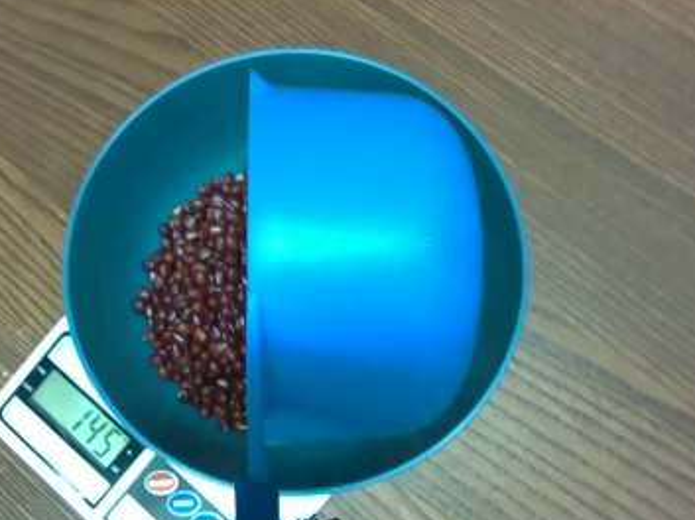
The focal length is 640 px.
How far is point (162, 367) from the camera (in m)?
0.275
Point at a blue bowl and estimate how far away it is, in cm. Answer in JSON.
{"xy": [180, 142], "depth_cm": 27.0}
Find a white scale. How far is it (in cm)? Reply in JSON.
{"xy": [146, 501], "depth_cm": 29.9}
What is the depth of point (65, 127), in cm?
35.6
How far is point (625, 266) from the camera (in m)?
0.331
